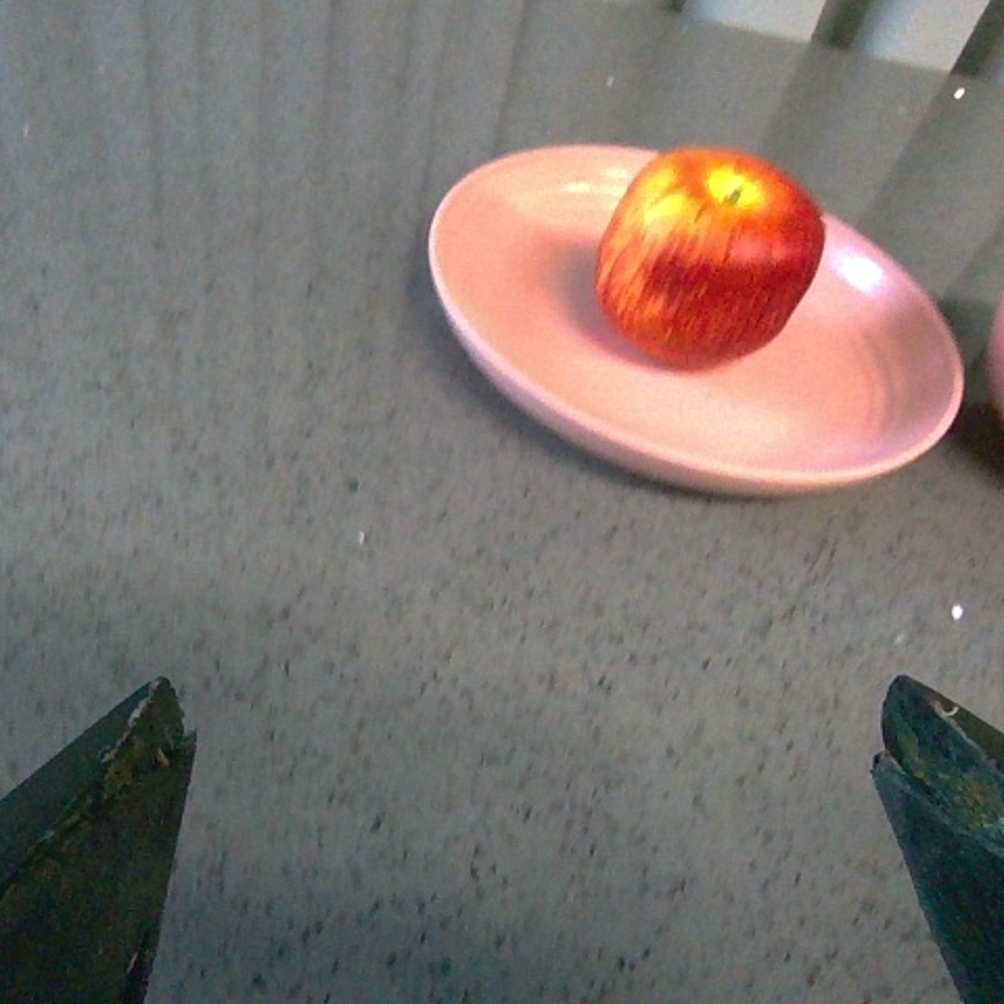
Comparing the plate at 850,396 with the apple at 710,249, the nearer to the camera is the apple.
To fit around the apple at 710,249, the fingers should spread 6.7 cm.
